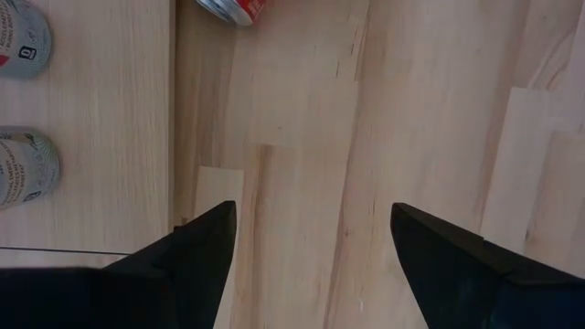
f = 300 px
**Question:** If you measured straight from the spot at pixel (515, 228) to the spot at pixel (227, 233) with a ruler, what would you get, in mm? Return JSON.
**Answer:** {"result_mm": 310}

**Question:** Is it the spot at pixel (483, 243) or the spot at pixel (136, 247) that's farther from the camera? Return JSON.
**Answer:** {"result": "spot at pixel (136, 247)"}

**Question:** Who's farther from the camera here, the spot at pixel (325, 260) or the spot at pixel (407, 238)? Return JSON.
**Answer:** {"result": "spot at pixel (325, 260)"}

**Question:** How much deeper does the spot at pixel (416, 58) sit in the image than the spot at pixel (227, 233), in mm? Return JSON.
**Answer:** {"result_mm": 171}

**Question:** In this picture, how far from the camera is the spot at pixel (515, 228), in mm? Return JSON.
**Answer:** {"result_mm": 286}

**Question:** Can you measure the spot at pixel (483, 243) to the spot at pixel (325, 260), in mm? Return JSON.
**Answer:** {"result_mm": 222}

